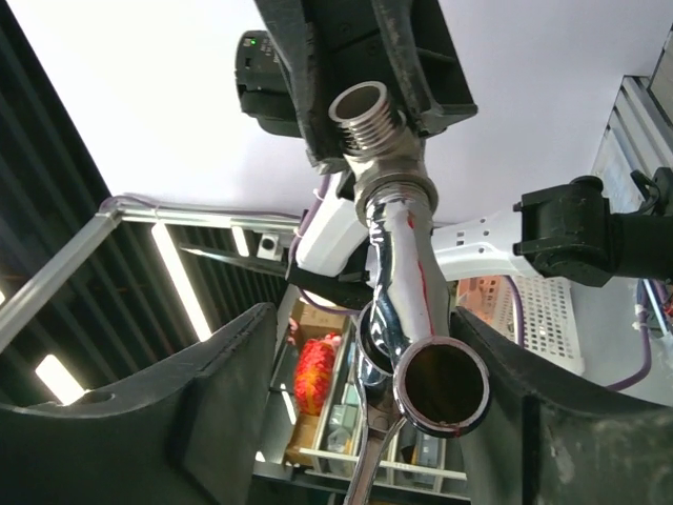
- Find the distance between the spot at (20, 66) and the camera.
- 212.6 cm
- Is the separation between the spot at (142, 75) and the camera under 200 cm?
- yes
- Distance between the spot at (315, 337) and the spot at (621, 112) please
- 443.1 cm
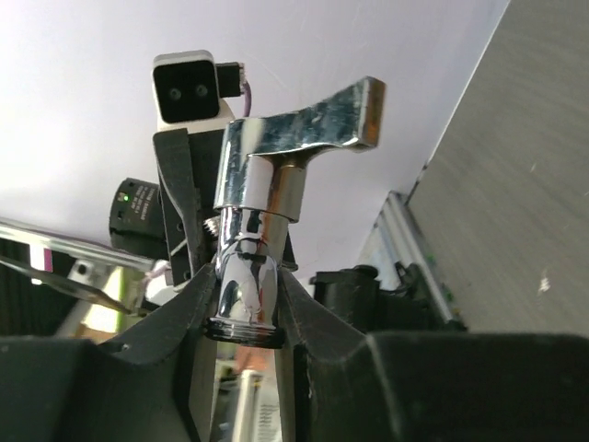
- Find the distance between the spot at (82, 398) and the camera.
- 3.7 cm
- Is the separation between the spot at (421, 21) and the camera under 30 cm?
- no
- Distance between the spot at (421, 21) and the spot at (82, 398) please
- 70.2 cm
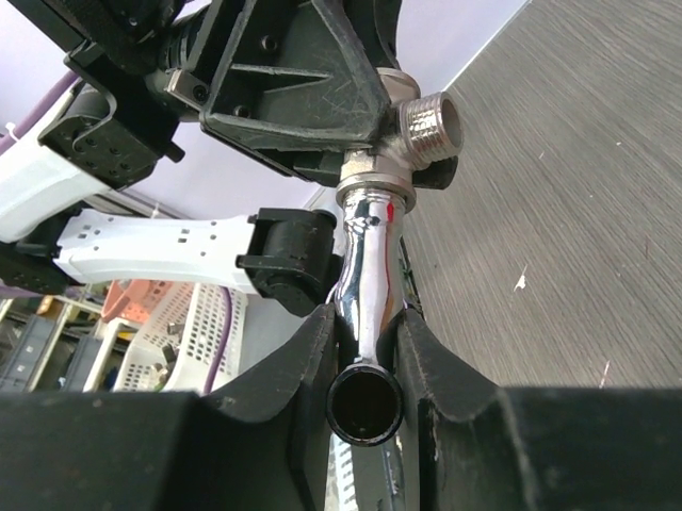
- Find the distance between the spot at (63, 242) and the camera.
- 45.5 cm
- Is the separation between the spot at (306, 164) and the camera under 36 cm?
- yes
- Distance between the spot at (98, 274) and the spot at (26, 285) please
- 7.7 cm
